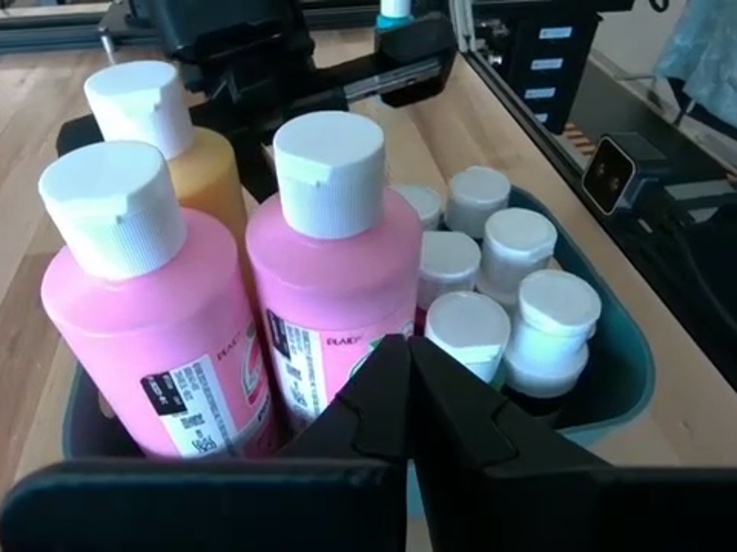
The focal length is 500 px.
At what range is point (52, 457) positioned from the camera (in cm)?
23.1

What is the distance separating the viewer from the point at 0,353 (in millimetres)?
275

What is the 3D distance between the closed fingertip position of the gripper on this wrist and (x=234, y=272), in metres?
0.05

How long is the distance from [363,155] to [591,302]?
101 mm

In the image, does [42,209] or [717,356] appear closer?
[717,356]

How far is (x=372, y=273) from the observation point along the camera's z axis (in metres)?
0.12

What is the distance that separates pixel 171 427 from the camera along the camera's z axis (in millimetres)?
133

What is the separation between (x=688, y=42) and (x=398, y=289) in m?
2.84

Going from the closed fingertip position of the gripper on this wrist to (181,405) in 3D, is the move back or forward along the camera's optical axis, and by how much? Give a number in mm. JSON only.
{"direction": "forward", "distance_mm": 19}

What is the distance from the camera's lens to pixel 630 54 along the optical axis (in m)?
2.72

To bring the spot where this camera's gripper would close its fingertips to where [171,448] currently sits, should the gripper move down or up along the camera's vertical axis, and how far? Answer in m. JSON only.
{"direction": "down", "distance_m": 0.029}

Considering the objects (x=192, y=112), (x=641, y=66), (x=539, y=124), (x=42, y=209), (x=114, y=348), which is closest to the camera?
(x=114, y=348)

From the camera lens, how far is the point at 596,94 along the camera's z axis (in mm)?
2643

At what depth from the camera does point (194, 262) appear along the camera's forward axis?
0.12m

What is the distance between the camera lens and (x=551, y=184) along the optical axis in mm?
394

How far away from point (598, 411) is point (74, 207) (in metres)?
0.19

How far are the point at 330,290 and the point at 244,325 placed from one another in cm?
3.0

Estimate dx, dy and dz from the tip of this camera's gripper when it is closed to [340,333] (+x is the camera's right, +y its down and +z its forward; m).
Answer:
(-0.015, -0.005, 0.017)

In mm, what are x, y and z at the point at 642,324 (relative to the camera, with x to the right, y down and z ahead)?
(160, 28, 292)

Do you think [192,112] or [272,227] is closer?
[272,227]

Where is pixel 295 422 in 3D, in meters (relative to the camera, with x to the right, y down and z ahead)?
(-0.024, 0.049, 0.165)

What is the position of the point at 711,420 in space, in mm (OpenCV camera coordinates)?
(170, 72, 247)

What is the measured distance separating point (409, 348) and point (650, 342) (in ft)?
0.79

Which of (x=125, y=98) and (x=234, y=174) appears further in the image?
(x=234, y=174)

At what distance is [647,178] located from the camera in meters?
0.33

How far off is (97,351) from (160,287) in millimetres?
21

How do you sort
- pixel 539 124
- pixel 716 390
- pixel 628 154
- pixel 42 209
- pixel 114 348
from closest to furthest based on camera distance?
pixel 114 348 < pixel 716 390 < pixel 628 154 < pixel 42 209 < pixel 539 124
